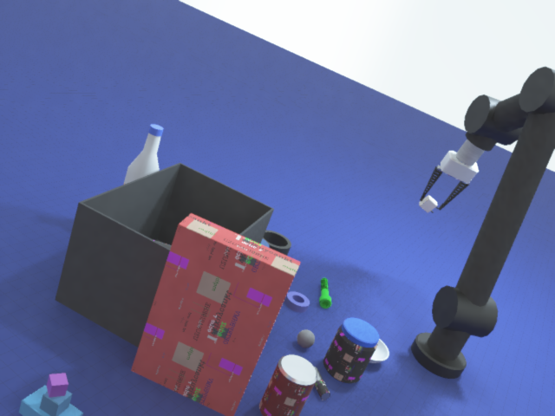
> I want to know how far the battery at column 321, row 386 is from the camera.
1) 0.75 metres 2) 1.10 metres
2) 1.10 metres
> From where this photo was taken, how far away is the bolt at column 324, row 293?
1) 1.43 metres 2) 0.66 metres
1) 1.43 metres
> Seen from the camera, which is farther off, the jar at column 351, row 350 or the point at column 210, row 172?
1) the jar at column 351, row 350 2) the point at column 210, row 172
2) the point at column 210, row 172
